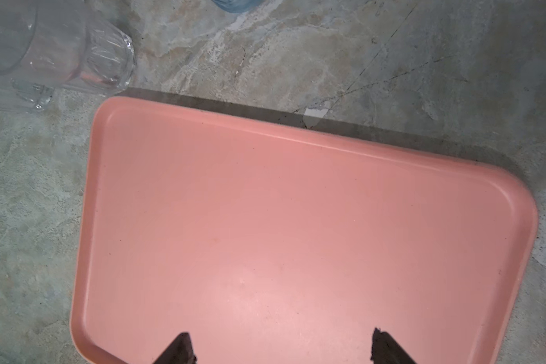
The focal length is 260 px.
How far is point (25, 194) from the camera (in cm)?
32.1
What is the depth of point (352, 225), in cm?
21.0
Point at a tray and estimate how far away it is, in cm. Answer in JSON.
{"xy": [269, 238], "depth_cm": 23.2}
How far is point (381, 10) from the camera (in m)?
0.199
